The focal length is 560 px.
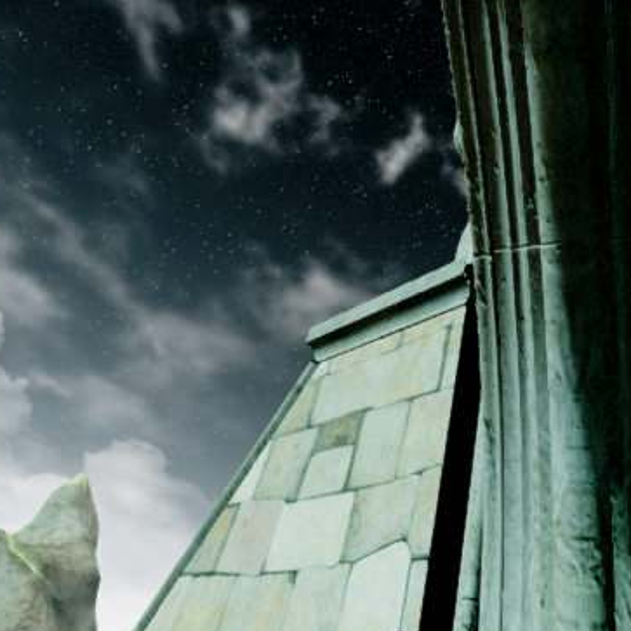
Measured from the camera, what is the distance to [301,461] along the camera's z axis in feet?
10.4

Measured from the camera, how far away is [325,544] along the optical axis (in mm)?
2579

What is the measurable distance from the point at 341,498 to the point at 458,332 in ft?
3.36

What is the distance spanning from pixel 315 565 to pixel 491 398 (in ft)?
4.65

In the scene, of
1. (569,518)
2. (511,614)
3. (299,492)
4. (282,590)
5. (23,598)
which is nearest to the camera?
(569,518)

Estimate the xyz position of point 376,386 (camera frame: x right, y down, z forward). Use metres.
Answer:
(0.36, 0.41, 3.07)

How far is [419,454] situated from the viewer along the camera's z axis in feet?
8.13

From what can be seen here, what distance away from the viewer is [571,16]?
1.17 metres

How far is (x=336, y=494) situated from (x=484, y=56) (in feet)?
6.82

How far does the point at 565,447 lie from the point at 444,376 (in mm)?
1396

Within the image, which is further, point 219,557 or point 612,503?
point 219,557

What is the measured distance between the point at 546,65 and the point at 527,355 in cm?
72

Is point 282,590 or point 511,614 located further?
point 282,590

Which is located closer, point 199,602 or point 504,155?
point 504,155

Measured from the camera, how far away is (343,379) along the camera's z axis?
338cm

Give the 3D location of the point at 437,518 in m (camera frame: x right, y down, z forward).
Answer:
(0.72, 1.18, 3.08)

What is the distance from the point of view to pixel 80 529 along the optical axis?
4447cm

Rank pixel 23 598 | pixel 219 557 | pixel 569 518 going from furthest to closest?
pixel 23 598, pixel 219 557, pixel 569 518

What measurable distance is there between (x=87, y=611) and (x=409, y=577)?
47.2 meters

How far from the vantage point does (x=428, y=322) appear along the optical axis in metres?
3.08

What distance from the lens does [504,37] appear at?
4.26ft

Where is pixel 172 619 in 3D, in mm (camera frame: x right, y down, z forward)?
(-768, 1707, 3153)

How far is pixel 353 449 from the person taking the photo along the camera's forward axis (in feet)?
9.43
